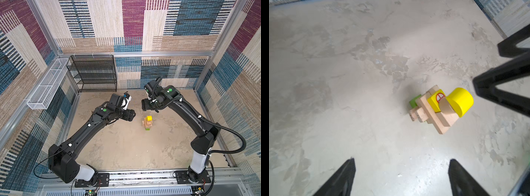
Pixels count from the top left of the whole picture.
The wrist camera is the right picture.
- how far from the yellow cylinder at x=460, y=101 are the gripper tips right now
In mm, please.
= 129
